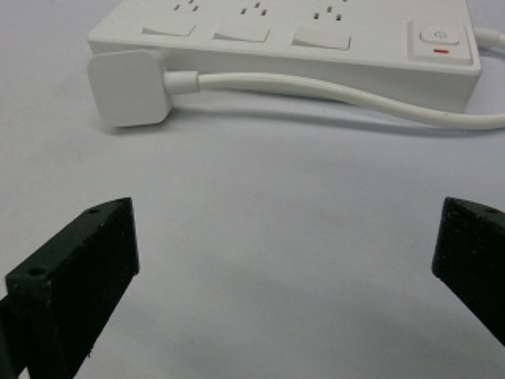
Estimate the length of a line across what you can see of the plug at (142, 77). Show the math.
Physical span: about 3.5 cm
Opposite edges: (140, 49), (147, 123)
Apparent span = sqrt((147 - 140)^2 + (123 - 49)^2) = 74 px
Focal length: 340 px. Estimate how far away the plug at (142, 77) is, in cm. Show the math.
Depth = focal length * physical span / apparent span = 340 * 3.5 / 74 = 16.1 cm
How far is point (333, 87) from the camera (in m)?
0.16
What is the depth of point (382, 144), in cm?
16.6
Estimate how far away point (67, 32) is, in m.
0.25
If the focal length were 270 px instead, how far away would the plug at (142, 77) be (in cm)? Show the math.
Depth = focal length * physical span / apparent span = 270 * 3.5 / 74 = 12.8 cm
